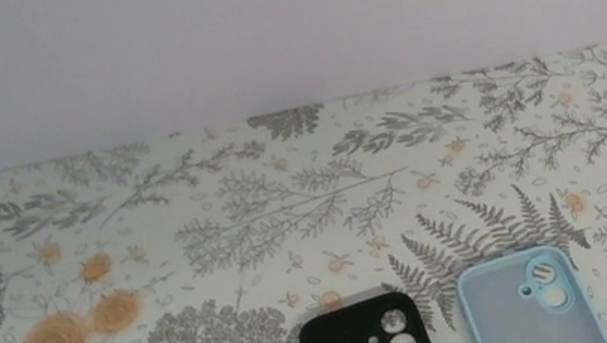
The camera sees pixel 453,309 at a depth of 15.8 in.
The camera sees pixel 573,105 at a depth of 18.9 in.
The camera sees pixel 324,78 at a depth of 19.8 in.
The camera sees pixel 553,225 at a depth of 16.7 in.
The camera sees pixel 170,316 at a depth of 17.1 in.
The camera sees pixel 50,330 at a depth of 17.4 in.
